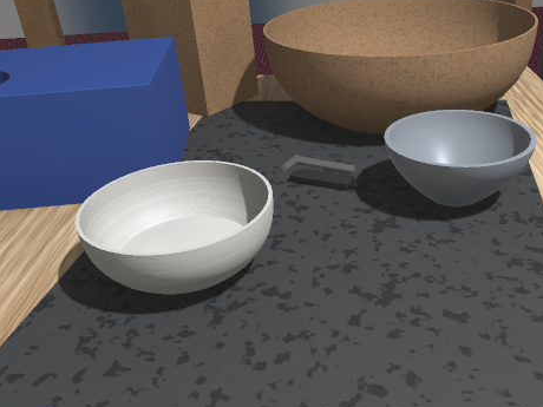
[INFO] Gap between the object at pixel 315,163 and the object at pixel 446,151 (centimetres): 3.6
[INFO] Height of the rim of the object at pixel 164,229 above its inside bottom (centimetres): 2.8
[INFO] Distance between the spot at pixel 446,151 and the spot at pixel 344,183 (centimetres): 6.7
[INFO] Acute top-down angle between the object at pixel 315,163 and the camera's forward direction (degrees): 55
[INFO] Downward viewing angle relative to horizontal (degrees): 28
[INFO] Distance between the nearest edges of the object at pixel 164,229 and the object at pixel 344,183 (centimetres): 5.9
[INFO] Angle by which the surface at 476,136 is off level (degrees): 60
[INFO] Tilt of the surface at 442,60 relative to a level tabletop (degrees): 90
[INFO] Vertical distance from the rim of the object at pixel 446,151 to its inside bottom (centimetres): 3.5
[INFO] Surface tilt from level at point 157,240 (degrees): 0
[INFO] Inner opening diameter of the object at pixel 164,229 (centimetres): 8.9
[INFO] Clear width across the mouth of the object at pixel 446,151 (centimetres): 7.6
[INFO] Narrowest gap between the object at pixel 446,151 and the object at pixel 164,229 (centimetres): 7.1
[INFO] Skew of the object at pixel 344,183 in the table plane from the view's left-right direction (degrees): 27
